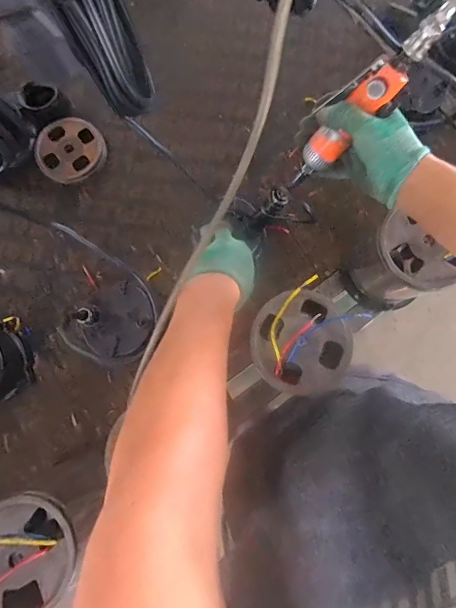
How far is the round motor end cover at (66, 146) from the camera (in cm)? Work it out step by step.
Opposite edges: (33, 150), (108, 150)
Real size ≈ 13.5 cm
Apparent size = 108 - 33 = 75 px
Focal length ≈ 380 px
Distance = focal length · real size / apparent size = 380 · 13.5 / 75 = 68.4 cm
